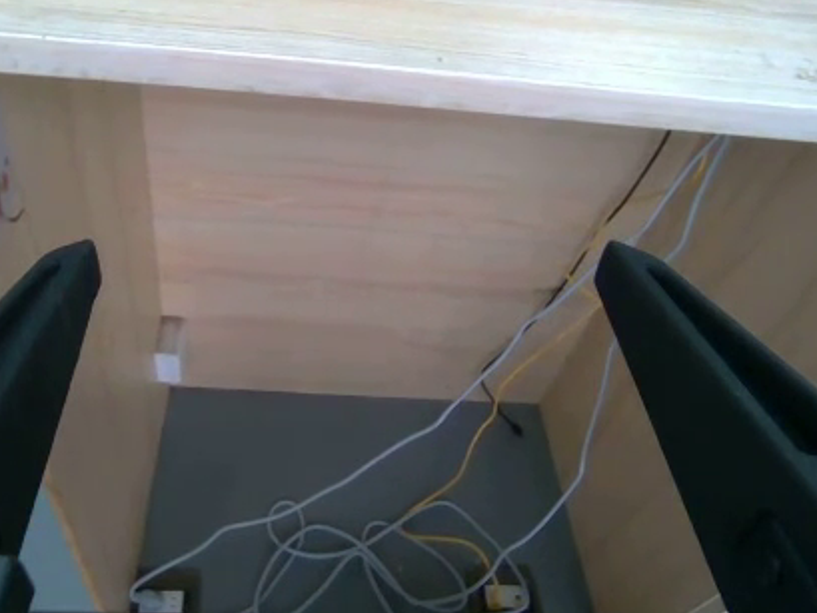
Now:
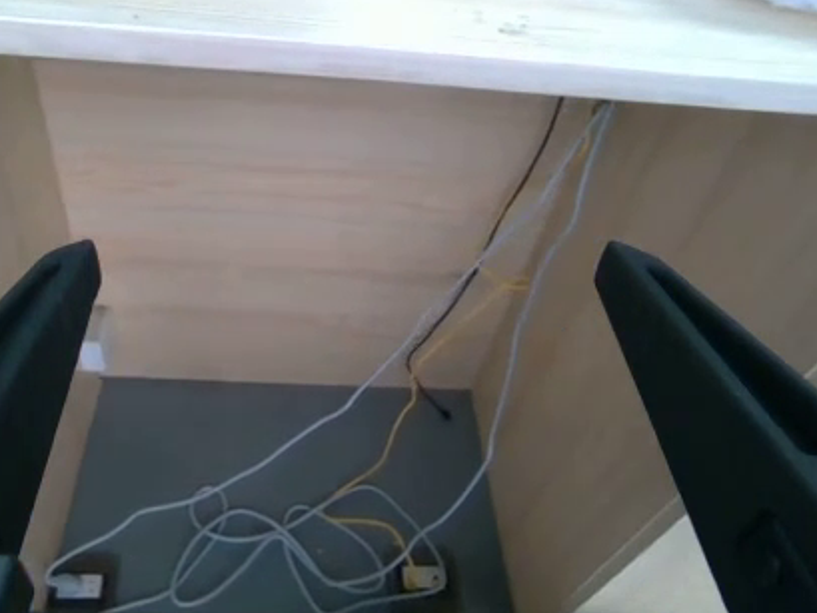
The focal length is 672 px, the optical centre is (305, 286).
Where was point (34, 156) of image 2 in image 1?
[139, 169]
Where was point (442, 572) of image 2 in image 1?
[525, 591]
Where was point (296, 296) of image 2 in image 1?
[378, 310]
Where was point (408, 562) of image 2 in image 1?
[493, 581]
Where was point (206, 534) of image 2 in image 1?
[286, 550]
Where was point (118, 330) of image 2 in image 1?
[195, 341]
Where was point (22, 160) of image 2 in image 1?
[132, 174]
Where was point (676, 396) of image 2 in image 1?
on the gripper
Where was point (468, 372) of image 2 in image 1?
[541, 386]
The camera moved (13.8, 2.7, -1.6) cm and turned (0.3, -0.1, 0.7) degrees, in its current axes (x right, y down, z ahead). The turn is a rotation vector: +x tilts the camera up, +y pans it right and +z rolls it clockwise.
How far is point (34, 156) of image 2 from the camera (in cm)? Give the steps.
In image 1: (139, 169)
Lens distortion: small
Without the rotation = (139, 169) rotated by (-0.3, 0.1, -0.7) degrees = (139, 175)
Disparity in x = 139 − 34 = 105 px
Pixels from centre = 139 − 305 = -166 px
Depth = (focal length × move right − pixels from centre × move ahead) ÷ disparity = (672 × 13.8 − (-166) × (-1.6)) ÷ 105 = (9273.6 − 265.6) ÷ 105 = 9008 ÷ 105 = 85.8 cm
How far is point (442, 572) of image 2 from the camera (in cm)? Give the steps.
In image 1: (525, 591)
Lens distortion: small
Without the rotation = (525, 591) rotated by (-0.3, 0.1, -0.7) degrees = (531, 593)
Disparity in x = 531 − 442 = 89 px
Pixels from centre = 531 − 305 = 226 px
Depth = (focal length × move right − pixels from centre × move ahead) ÷ disparity = (672 × 13.8 − 226 × (-1.6)) ÷ 89 = (9273.6 − (-361.6)) ÷ 89 = 9635.2 ÷ 89 = 108.3 cm
